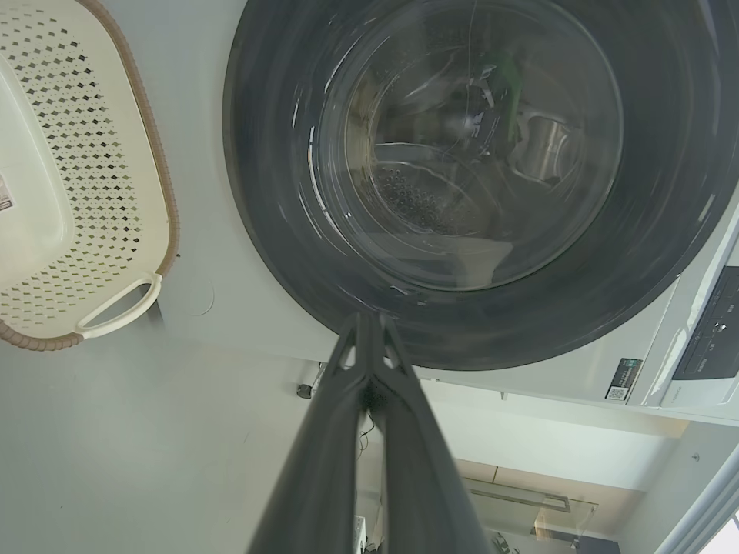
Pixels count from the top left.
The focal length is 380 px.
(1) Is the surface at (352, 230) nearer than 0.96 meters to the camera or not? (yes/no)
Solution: Yes.
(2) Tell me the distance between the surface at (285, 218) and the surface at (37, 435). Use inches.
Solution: ~17 inches
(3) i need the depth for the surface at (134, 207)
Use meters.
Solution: 0.41 meters, roughly.
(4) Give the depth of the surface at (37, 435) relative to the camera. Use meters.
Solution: The depth is 0.45 meters.
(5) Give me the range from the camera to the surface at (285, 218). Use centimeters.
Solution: Roughly 41 centimeters from the viewpoint.
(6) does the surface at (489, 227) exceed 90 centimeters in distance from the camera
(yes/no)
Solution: No.
